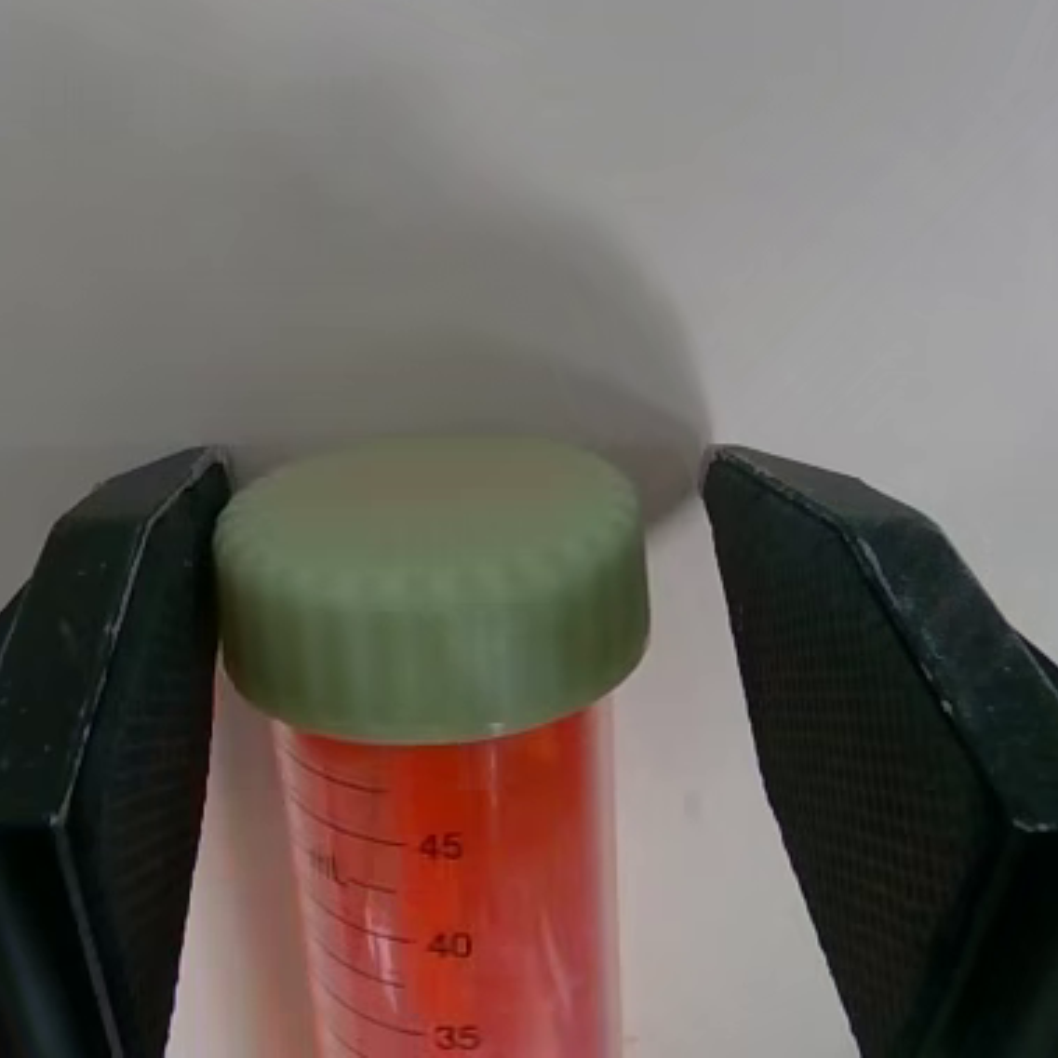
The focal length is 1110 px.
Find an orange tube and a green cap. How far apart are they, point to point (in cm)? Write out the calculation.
Orange tube: pixel (453, 863), depth ~ 8.9 cm
Green cap: pixel (420, 590), depth ~ 8.1 cm
Difference in the image plane ~ 2.4 cm
Depth difference = 8.9 - 8.1 = 0.8 cm
Total distance = sqrt(difference in the image plane**2 + depth difference**2) = sqrt(2.4**2 + 0.8**2) = 2.5 cm
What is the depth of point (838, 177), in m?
0.102
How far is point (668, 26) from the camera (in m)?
0.099
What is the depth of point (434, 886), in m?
0.090
